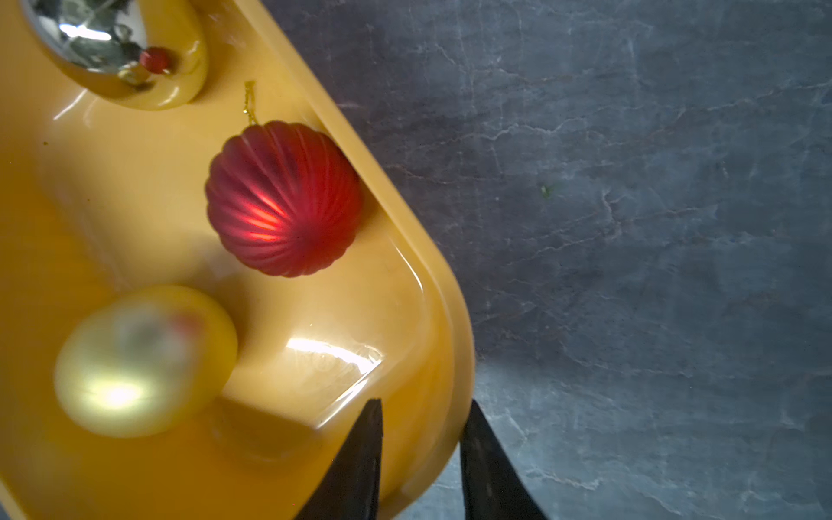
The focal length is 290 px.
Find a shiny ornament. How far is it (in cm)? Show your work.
Position in the image: (148, 356)
Edge pixels: (113, 303), (178, 422)
Span in pixels = √((178 − 113)² + (422 − 303)²) = 136 px
True span ≈ 5.4 cm
Depth = focal length × true span ÷ span in pixels = 290 × 5.4 ÷ 136 = 11.5 cm
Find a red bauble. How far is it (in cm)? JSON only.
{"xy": [284, 186], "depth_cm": 10.4}
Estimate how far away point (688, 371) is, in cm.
13.7
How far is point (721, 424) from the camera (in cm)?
13.6
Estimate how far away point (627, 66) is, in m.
0.137
